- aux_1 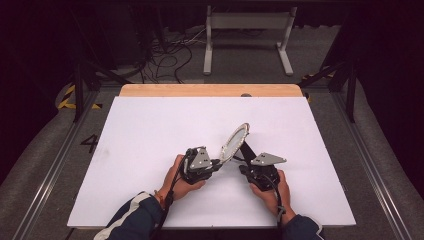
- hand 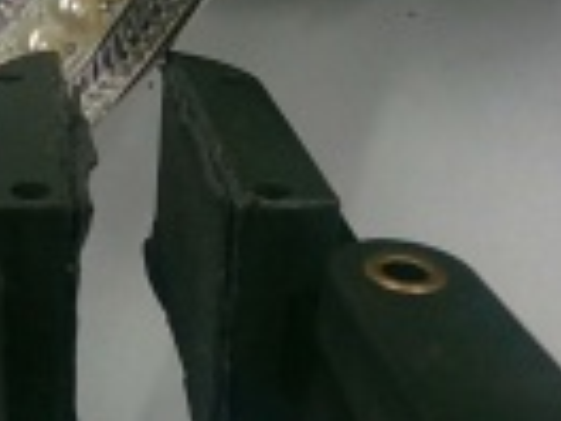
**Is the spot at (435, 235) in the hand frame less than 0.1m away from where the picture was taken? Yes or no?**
no

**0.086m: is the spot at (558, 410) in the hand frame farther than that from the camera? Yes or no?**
no

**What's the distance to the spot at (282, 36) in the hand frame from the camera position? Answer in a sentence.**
The estimated depth of the spot at (282, 36) in the hand frame from the camera is 0.17m.

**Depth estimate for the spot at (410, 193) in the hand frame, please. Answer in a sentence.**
The spot at (410, 193) in the hand frame appears at a camera distance of 0.16m.

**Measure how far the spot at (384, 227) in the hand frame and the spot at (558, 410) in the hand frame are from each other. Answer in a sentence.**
The real-world distance between the spot at (384, 227) in the hand frame and the spot at (558, 410) in the hand frame is approximately 0.08m.

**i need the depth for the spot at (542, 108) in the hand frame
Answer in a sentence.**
The spot at (542, 108) in the hand frame sits 0.17m from the camera.

